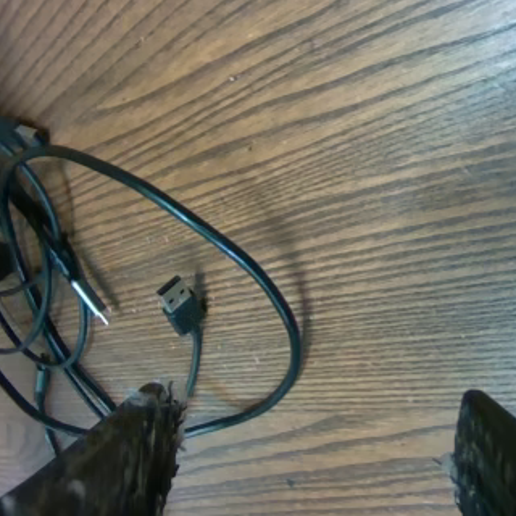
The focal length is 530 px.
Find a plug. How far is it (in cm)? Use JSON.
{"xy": [179, 303], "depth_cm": 23.5}
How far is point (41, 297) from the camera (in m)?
0.315
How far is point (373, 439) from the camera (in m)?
0.220
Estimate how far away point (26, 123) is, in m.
0.268
